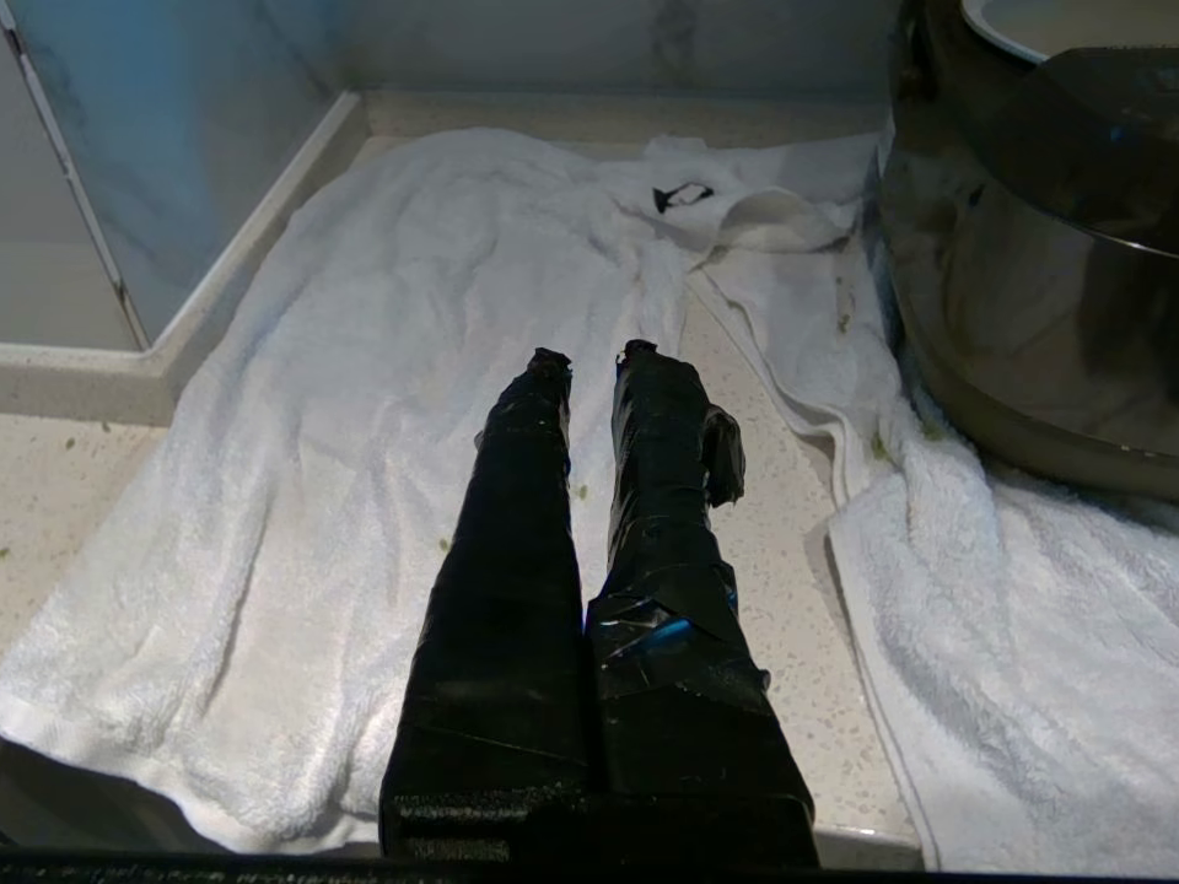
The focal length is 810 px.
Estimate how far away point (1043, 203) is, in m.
0.32
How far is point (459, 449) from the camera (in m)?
0.46
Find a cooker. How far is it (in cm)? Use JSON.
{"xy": [1072, 247], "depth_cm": 31.0}
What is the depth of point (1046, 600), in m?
0.36
